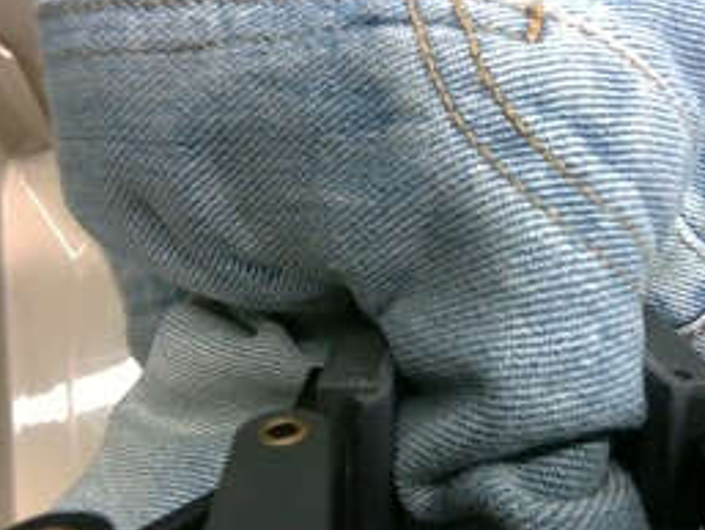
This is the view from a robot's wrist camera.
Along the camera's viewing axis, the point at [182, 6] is 8 centimetres out.
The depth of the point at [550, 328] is 7 centimetres.
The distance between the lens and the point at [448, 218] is 7 centimetres.
